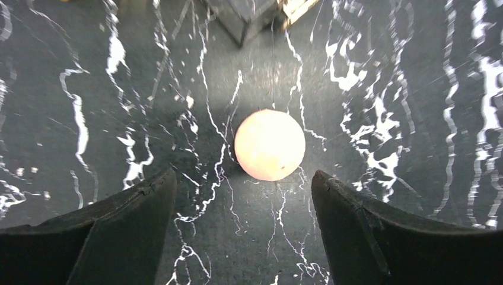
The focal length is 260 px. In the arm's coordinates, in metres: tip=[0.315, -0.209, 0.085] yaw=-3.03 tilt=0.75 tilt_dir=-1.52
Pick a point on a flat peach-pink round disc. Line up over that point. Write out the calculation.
Flat peach-pink round disc: at (269, 144)
Where the gripper would land: (239, 157)
Offset right in the picture ≈ 0.024 m
Offset up in the picture ≈ 0.010 m
Picture right, in the arm's axes = (cos(yaw), sin(yaw)) = (cos(-3.03), sin(-3.03)) = (-0.994, -0.111)
Picture up, in the arm's axes = (-sin(yaw), cos(yaw)) = (0.111, -0.994)
Move = offset right * picture right + offset up * picture up = 0.024 * (-0.994, -0.111) + 0.010 * (0.111, -0.994) = (-0.023, -0.013) m
Goal = tip + move = (0.315, -0.209) + (-0.023, -0.013) = (0.292, -0.222) m
Distance to move = sqrt((-0.023)^2 + (-0.013)^2) = 0.026 m
Already lined up (within 0.02 m)? 0.026 >= 0.02, so no
